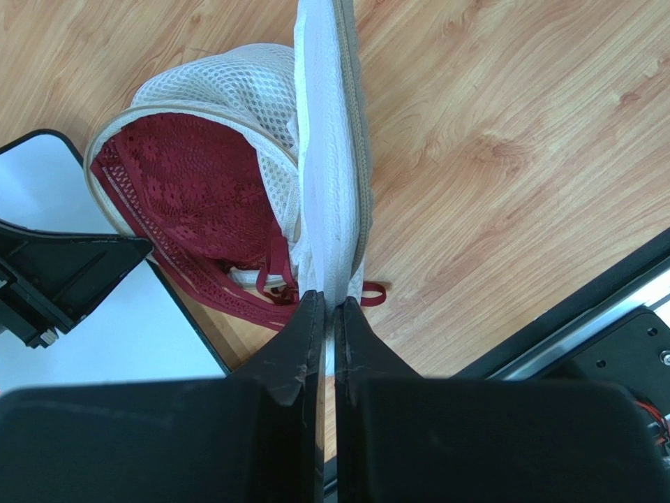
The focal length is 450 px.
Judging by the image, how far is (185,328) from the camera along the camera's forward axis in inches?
16.30

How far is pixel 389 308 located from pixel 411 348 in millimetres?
39

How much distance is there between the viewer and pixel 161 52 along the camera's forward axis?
39.7 cm

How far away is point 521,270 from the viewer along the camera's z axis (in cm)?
34.0

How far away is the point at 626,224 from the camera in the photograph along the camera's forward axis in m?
0.311

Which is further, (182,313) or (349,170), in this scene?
(182,313)

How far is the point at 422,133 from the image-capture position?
342 millimetres

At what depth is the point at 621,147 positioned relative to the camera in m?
0.303

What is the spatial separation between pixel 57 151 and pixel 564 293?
0.452m

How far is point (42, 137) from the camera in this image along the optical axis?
16.18 inches

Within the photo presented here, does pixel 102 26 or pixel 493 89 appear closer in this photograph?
pixel 493 89

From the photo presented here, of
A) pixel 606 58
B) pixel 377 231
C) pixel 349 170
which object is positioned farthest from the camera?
pixel 377 231

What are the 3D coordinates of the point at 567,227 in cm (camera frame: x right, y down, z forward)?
(16.8, -1.7, 32.4)

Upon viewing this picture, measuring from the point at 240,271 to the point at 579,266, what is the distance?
0.255m

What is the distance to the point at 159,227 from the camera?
0.339 metres

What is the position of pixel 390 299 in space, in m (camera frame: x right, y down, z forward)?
(0.046, 0.040, 0.377)

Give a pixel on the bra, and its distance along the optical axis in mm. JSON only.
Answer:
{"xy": [197, 199], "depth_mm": 324}

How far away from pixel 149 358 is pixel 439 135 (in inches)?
12.35
